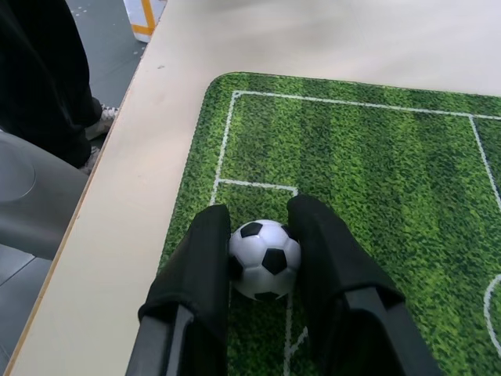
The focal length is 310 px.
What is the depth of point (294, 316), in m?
0.088
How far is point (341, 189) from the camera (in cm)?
11.1
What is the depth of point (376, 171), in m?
0.115
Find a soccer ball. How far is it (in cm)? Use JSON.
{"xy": [264, 254], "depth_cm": 7.9}
